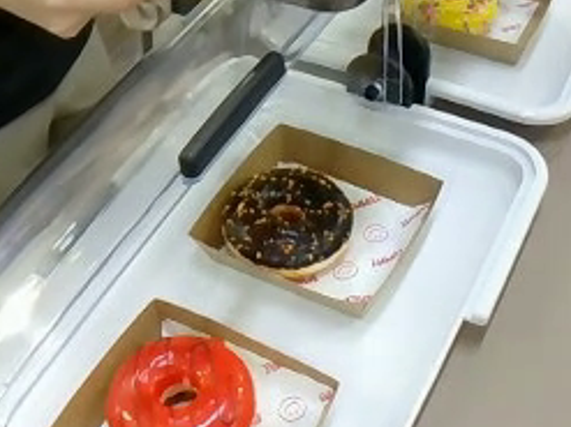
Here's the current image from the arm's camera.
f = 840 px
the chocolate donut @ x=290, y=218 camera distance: 59.3 cm.
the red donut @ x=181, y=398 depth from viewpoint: 50.2 cm.
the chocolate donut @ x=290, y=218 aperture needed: 9.0 cm.
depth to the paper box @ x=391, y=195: 62.9 cm.
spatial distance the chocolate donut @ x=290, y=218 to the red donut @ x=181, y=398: 15.9 cm.
